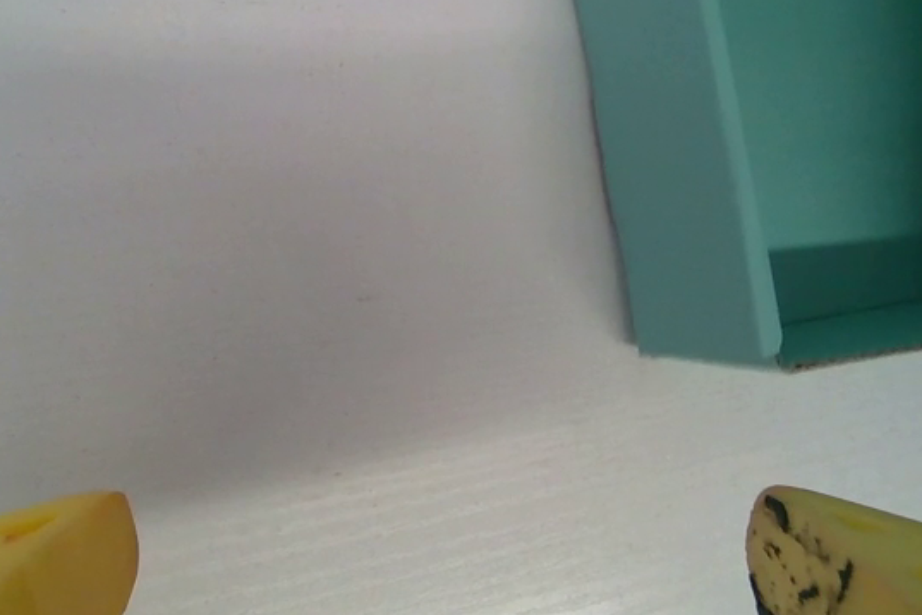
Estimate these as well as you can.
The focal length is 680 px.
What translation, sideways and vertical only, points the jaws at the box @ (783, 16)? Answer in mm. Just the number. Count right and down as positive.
95, -54
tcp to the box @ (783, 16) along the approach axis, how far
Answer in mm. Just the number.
135
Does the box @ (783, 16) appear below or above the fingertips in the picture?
above
